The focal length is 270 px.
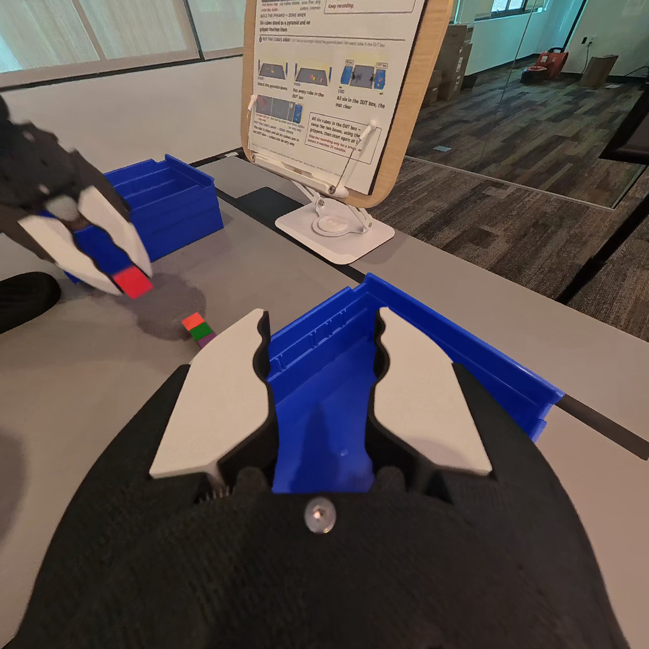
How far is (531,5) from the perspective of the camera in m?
4.632

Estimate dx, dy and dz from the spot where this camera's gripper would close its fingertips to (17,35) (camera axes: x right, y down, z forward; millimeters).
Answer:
(-1969, -1847, 1604)

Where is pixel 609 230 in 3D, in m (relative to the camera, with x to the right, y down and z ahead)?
(1.833, -0.604, 1.752)

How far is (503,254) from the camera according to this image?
1644 mm

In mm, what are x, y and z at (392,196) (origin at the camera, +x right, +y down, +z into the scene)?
(552, -1033, 2197)

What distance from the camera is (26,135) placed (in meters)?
0.235

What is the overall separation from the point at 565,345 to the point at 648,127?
446 mm

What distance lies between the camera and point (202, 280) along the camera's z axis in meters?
0.487

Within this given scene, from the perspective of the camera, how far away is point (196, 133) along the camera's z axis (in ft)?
8.659

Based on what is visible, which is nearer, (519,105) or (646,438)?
(646,438)

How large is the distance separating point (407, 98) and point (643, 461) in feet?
1.498

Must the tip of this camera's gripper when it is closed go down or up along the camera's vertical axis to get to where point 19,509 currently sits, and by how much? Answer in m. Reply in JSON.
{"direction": "down", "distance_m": 0.191}

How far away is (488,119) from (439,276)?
4317mm

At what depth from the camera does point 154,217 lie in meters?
0.482

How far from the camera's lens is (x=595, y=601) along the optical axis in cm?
4.3

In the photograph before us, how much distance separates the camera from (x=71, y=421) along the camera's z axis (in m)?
0.328

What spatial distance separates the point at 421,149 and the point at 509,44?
4.561m

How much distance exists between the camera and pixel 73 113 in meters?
2.034

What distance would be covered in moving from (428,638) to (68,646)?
0.049 metres

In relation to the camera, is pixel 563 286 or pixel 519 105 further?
pixel 519 105

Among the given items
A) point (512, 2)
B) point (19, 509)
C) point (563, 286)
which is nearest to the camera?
point (19, 509)

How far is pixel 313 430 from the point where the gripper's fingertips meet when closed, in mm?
204

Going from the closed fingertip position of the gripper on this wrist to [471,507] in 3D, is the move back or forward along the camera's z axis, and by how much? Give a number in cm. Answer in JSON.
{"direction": "back", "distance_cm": 9.1}

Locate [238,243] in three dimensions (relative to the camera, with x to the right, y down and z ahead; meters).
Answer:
(-0.176, -0.165, 0.558)

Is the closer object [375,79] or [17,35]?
[375,79]

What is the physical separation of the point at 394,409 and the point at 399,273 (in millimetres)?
431

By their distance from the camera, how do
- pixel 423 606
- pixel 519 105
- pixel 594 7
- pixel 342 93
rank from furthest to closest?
1. pixel 594 7
2. pixel 519 105
3. pixel 342 93
4. pixel 423 606
